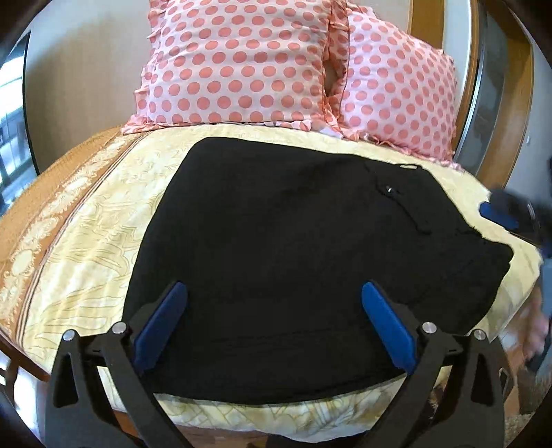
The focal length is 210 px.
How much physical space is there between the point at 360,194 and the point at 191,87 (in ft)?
1.338

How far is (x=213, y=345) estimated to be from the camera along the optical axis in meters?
0.090

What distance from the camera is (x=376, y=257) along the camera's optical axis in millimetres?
140

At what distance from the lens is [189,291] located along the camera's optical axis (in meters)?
0.109

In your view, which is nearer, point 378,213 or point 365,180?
point 378,213

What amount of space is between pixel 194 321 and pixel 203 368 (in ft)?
0.087

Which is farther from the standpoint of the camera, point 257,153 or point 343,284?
point 257,153

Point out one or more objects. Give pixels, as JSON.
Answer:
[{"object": "yellow bedspread", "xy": [86, 234]}]

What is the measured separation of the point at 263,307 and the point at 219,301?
25 mm

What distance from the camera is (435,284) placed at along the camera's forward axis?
0.402 feet

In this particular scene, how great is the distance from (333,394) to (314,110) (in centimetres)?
49.3

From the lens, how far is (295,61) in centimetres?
36.7

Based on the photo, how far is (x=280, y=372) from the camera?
0.082 m

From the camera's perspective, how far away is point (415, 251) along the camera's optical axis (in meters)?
0.146

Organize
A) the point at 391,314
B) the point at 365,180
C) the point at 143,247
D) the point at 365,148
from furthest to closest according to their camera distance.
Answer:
the point at 365,148 → the point at 365,180 → the point at 143,247 → the point at 391,314

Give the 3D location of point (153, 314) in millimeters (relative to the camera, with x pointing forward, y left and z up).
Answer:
(72, 52, -38)

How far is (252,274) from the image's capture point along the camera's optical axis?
12.3 centimetres

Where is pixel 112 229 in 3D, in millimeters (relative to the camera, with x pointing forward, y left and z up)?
(149, 147, -4)
